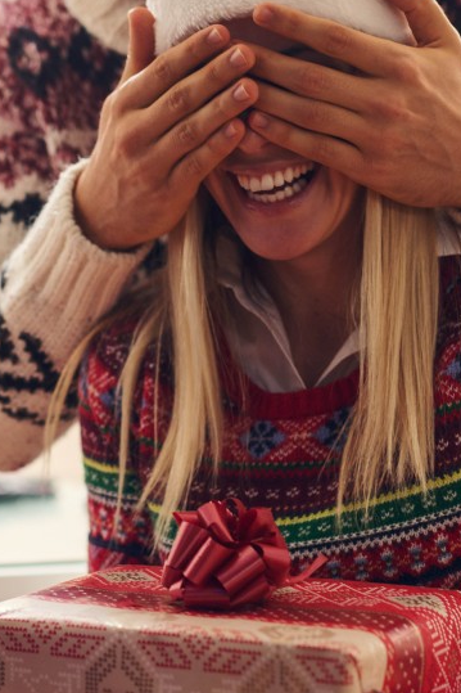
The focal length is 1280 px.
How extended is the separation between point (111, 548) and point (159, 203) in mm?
332

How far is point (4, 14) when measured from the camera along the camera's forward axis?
1.58 metres

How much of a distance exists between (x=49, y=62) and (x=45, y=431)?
46 centimetres

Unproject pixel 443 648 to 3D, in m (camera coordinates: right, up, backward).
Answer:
(0.14, -0.20, -0.85)

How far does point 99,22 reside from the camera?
147 cm

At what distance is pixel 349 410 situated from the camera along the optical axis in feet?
3.56

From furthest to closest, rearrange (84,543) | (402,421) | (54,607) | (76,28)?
1. (84,543)
2. (76,28)
3. (402,421)
4. (54,607)

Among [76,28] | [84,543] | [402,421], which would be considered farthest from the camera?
[84,543]

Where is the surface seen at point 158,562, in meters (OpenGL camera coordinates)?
(-0.07, -0.20, -1.19)

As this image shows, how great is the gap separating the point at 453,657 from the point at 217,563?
0.17 m

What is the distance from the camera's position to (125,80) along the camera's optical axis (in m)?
1.12

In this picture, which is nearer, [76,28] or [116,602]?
[116,602]

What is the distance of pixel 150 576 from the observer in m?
0.97

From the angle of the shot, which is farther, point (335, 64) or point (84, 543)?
point (84, 543)

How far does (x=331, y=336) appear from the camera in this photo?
1.18m

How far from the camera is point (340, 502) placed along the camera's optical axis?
1042 mm

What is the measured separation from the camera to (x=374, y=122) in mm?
1011

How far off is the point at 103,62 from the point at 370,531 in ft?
2.42

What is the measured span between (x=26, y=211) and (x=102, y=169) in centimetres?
43

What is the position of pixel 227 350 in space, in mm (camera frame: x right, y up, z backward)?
(-2, -3, -1181)

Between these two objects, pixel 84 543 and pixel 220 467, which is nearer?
pixel 220 467

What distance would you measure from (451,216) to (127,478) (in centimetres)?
39

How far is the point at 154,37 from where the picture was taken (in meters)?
1.10
